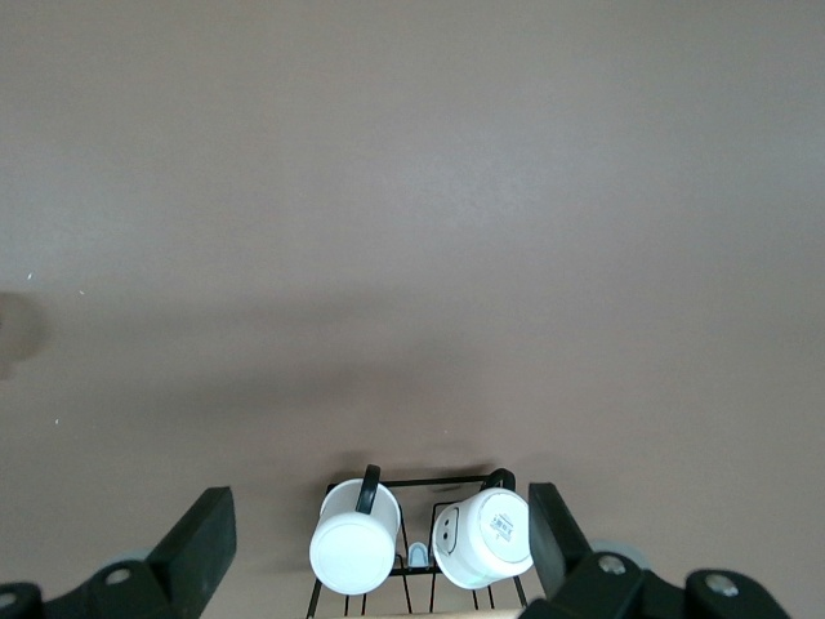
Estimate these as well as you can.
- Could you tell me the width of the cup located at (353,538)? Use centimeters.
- That'd be about 7.9 centimeters.
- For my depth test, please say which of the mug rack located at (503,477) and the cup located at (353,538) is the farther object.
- The mug rack lies farther out.
